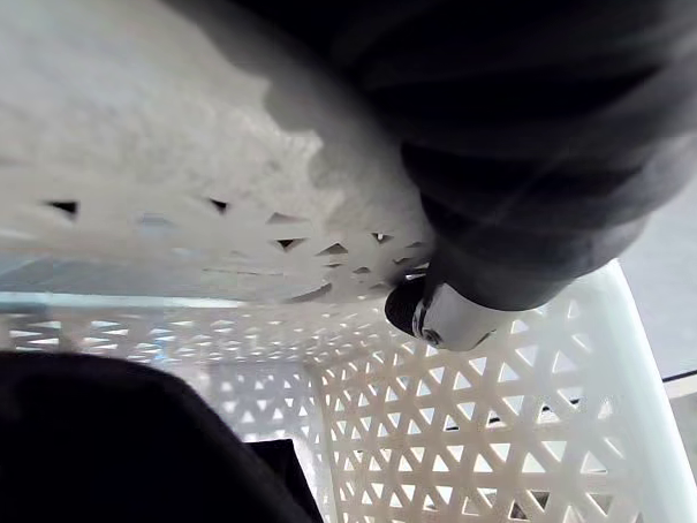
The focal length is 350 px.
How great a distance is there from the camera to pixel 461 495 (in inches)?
5.72

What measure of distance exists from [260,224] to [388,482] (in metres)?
0.186

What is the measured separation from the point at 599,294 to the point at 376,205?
0.084m

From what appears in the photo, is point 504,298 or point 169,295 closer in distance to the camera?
point 504,298

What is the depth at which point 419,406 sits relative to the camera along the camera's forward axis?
6.93 inches

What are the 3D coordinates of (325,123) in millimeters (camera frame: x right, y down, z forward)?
(-3, -19, 50)

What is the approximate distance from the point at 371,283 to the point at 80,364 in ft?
0.250

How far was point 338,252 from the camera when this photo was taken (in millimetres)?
87

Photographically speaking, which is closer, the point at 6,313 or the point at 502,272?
the point at 502,272

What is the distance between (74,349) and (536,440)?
0.571ft

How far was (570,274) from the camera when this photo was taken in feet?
0.211

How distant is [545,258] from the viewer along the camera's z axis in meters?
0.061

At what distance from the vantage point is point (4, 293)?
0.282ft

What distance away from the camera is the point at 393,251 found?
0.289 ft

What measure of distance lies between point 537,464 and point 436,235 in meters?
0.096

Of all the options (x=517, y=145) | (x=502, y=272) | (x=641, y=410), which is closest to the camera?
(x=517, y=145)

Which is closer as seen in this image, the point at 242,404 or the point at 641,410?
the point at 641,410

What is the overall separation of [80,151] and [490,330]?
0.094 metres

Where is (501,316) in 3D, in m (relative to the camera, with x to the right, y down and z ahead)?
(0.038, 0.014, 0.085)

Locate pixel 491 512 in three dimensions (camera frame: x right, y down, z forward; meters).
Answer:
(0.056, 0.098, 0.130)

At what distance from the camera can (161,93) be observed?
0.135 feet

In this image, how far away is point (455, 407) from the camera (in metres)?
0.153

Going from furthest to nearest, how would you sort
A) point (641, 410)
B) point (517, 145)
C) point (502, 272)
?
point (641, 410), point (502, 272), point (517, 145)
